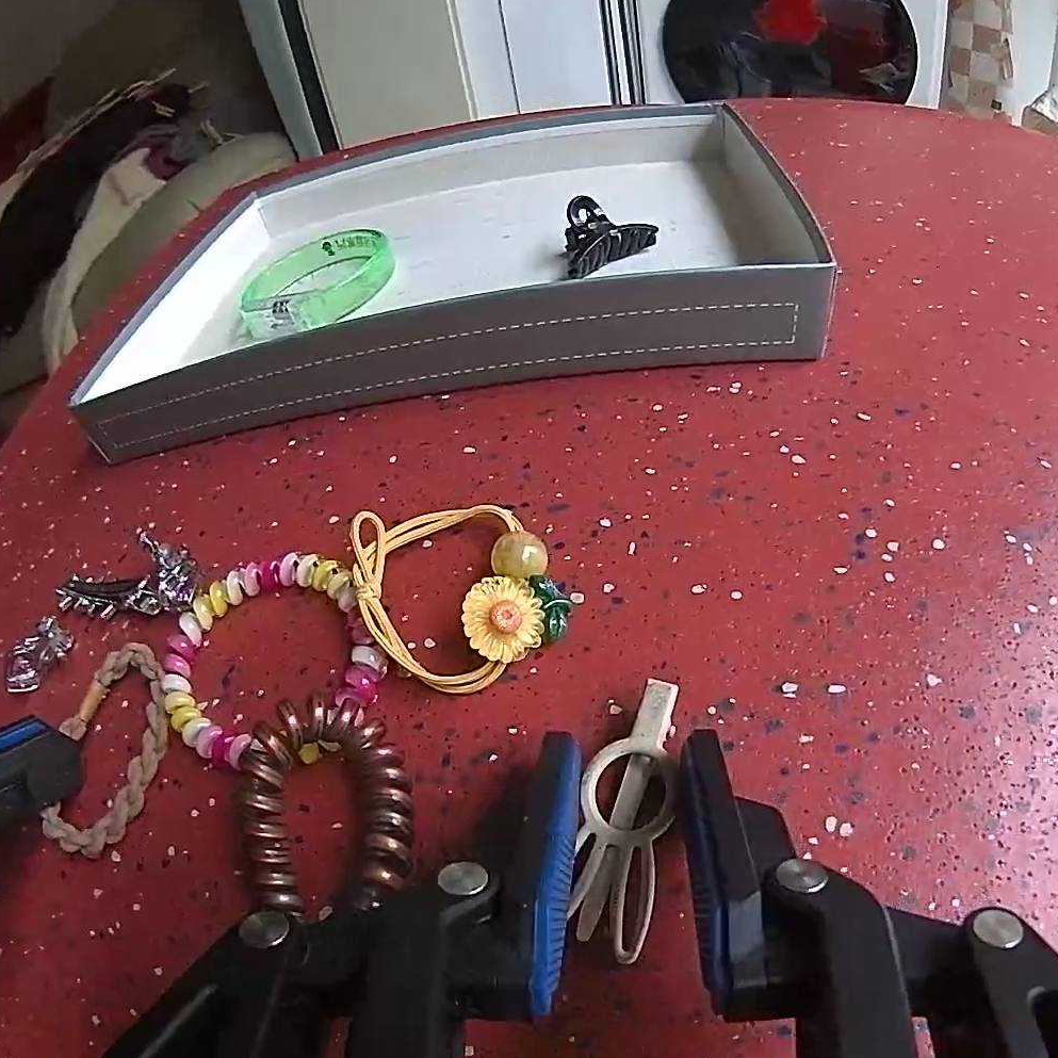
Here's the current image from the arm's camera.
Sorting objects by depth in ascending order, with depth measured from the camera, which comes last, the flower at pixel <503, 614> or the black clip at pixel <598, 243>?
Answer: The black clip.
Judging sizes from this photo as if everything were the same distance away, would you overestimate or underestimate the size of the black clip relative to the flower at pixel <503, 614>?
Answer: Underestimate.
